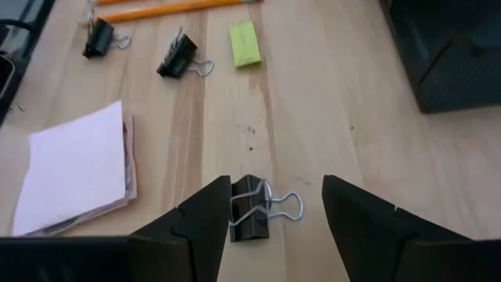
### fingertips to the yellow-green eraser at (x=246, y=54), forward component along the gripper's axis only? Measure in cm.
10.4cm

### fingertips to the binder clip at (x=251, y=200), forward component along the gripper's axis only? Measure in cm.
2.7cm

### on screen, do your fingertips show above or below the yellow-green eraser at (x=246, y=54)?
below

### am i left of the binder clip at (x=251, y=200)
no

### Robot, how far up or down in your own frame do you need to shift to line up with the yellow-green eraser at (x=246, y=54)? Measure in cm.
up: 5.0cm

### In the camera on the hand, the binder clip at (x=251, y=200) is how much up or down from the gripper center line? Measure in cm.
down: 2.6cm

